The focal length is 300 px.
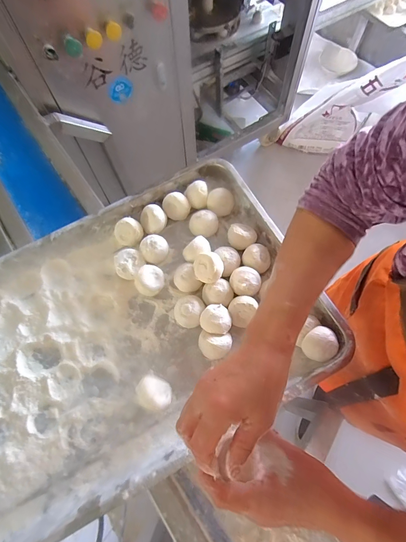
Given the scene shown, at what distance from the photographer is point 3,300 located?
48.3cm

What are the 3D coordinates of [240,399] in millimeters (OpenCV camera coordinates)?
(32, 109, 257)

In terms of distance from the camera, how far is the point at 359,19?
124.3 centimetres

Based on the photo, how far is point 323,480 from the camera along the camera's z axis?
0.269 meters

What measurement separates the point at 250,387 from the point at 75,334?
31.3 centimetres

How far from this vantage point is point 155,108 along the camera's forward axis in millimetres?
985

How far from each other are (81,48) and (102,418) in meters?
0.795

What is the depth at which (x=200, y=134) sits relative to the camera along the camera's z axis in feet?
4.912

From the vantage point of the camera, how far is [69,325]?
1.544 feet

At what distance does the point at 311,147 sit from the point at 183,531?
143.9 cm

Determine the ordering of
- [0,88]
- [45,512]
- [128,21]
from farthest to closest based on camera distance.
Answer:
[128,21]
[0,88]
[45,512]

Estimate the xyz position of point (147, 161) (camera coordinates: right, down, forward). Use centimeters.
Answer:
(-21.3, -42.2, 117.0)

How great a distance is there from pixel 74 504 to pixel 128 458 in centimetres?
7.5

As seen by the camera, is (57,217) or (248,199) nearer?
(248,199)

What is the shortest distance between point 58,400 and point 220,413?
0.924ft

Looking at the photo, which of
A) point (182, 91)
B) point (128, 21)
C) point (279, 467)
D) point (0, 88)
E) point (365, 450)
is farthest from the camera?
point (365, 450)

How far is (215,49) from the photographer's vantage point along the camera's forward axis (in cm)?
106.5

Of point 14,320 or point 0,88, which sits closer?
point 14,320

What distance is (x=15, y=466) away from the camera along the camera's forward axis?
393 millimetres

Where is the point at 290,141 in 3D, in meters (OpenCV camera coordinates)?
(0.393, -0.584, 1.371)

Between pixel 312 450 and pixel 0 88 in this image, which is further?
pixel 0 88

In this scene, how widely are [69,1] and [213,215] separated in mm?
583

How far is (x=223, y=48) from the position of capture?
3.510 ft
